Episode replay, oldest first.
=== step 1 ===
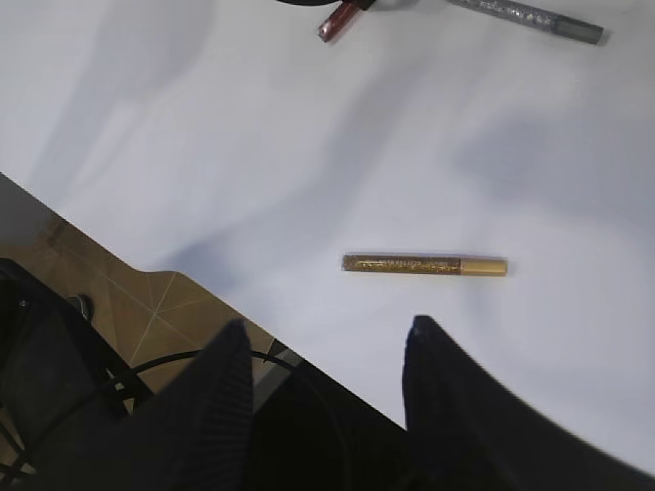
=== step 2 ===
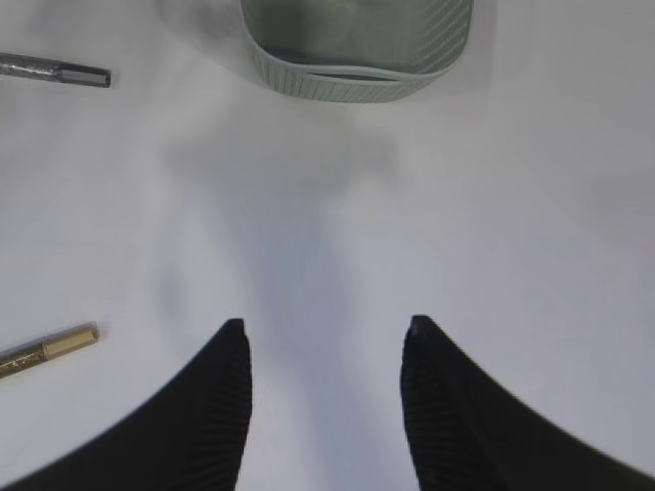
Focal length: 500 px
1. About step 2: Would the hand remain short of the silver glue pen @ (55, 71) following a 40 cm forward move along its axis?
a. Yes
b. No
b.
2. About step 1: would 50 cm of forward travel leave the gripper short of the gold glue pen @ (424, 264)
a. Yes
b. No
b.
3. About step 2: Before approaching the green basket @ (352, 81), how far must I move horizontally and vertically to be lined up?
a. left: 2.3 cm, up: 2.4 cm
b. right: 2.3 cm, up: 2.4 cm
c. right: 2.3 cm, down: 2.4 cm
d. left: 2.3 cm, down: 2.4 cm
b.
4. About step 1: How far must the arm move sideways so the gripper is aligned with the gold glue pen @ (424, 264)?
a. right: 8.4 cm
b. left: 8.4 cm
a.
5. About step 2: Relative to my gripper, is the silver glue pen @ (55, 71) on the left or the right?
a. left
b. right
a.
